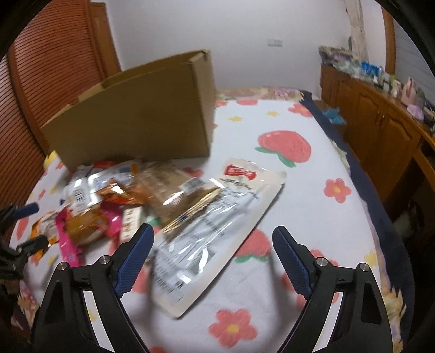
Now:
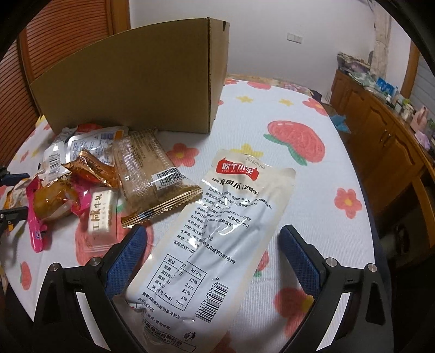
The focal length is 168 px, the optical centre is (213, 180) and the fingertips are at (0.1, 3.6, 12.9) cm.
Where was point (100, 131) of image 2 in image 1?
[117, 167]
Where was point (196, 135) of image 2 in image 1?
[198, 158]
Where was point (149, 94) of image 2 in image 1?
[154, 130]
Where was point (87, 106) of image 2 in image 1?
[101, 146]
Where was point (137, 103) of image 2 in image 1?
[145, 139]
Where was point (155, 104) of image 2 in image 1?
[161, 138]
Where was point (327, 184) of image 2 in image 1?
[316, 178]
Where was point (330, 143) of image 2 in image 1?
[316, 142]
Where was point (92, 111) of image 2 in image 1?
[106, 149]
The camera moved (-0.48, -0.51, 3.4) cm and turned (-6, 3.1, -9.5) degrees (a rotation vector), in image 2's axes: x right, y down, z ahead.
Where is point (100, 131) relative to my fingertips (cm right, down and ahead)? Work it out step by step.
Same point in image 1: (117, 167)
Lens distortion: too large to triangulate
Depth ≈ 16.2 cm
Right of the camera ≈ -13.5 cm
Down from the camera ≈ -5.8 cm
Offset = (right, down, depth) - fingertips = (-13.5, -5.8, 16.2) - (0.1, 3.6, 12.9) = (-13.6, -9.4, 3.3) cm
Between the fingers? no
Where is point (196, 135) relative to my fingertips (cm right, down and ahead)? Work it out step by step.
Same point in image 1: (198, 158)
Lens distortion: small
With the camera's turn undone = (198, 158) rotated by (6, -3.1, 9.5) degrees = (194, 137)
Shift in x = 194 - 196 = -2 px, too small to triangulate
Depth ≈ 17.8 cm
Right of the camera = (x - centre x) * depth / focal length = (196 - 213) * 17.8 / 168 = -1.8 cm
Down from the camera = (y - centre y) * depth / focal length = (135 - 180) * 17.8 / 168 = -4.8 cm
Offset = (right, down, depth) - fingertips = (-1.8, -4.8, 17.8) - (0.1, 3.6, 12.9) = (-1.9, -8.4, 4.9) cm
Between the fingers? no
